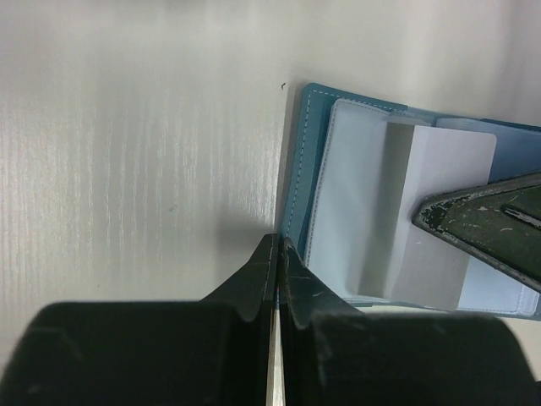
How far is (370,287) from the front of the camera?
0.544 ft

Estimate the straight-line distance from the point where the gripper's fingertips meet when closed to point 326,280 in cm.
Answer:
3.3

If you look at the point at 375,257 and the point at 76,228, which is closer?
the point at 76,228

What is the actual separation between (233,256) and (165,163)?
0.050 metres

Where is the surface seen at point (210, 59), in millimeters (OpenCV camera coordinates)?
(-25, -56, 128)

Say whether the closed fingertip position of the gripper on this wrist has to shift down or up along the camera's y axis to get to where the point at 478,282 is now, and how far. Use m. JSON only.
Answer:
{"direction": "down", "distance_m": 0.023}

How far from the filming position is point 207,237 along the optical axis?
0.142 meters

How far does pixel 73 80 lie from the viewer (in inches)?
4.54

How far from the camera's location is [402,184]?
0.154 metres

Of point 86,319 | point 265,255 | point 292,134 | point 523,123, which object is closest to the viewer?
point 86,319

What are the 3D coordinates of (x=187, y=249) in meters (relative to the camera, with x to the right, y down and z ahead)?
(-0.037, 0.019, 0.140)

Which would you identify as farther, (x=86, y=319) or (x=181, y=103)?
(x=181, y=103)

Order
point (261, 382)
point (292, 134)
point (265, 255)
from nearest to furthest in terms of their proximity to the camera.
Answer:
point (261, 382) < point (265, 255) < point (292, 134)

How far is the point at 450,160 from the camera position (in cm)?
15.4

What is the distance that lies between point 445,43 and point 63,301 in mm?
206

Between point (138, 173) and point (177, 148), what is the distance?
0.059ft

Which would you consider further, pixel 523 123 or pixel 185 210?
pixel 523 123

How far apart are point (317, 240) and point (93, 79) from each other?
112 mm

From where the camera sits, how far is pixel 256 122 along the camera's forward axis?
0.139 meters

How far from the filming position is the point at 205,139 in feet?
0.438

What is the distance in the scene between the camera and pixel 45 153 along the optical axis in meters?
0.117

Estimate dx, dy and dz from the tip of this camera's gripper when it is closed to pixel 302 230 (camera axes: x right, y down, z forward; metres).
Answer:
(0.012, -0.007, 0.004)

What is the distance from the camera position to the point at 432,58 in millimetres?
160

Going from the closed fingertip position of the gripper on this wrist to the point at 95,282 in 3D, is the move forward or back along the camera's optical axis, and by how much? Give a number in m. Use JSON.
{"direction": "back", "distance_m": 0.019}

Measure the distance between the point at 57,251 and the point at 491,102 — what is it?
21.9cm

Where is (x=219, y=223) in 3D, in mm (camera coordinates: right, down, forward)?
(-24, 9, 142)

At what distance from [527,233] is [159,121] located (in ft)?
0.516
